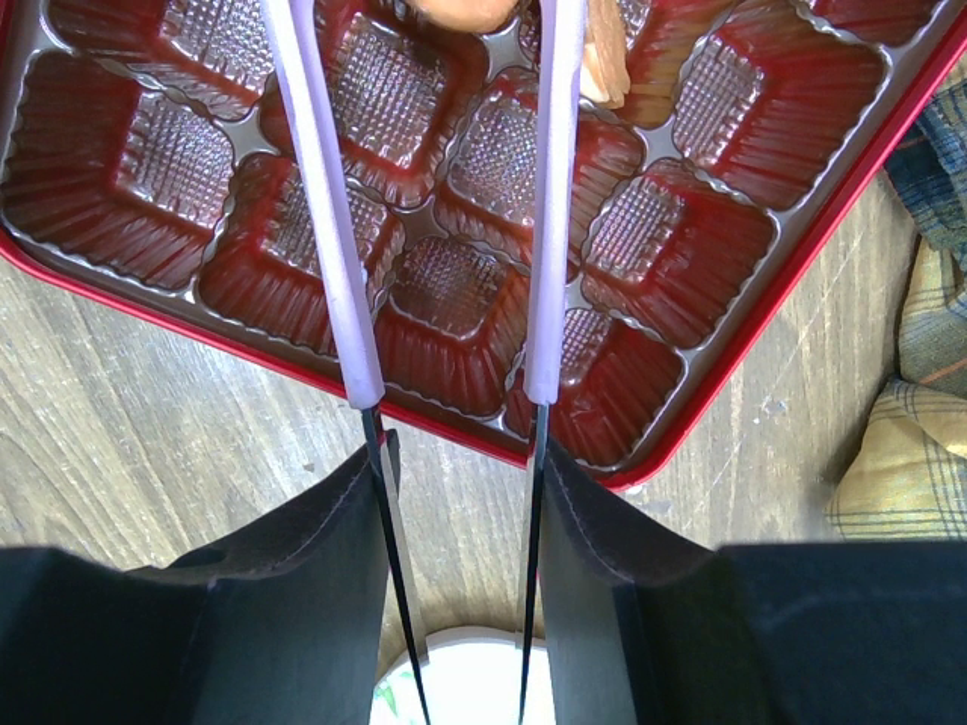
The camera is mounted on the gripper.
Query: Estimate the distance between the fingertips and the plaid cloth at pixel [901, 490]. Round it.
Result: 18cm
